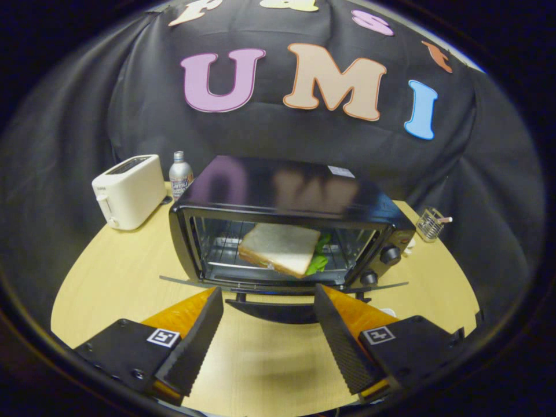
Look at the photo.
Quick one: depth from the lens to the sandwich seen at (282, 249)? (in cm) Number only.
26.1
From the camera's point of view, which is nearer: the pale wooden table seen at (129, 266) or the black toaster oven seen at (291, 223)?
black toaster oven
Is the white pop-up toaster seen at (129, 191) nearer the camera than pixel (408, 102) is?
Yes
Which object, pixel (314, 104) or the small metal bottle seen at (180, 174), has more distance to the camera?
pixel (314, 104)
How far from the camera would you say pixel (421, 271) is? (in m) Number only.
0.368
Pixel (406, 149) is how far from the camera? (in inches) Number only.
23.9
